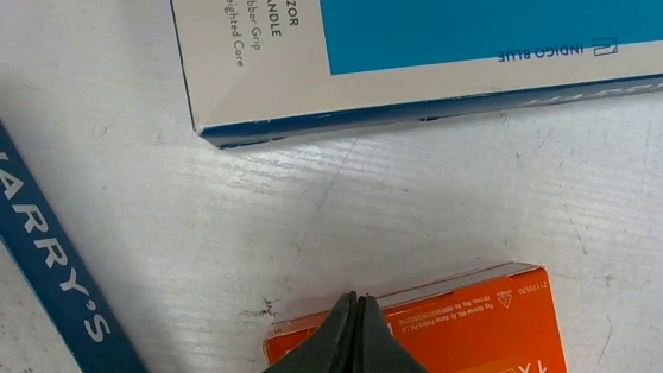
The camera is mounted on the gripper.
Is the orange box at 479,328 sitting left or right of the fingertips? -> From what I can see, right.
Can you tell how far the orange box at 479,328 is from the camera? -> Approximately 0.150 m.
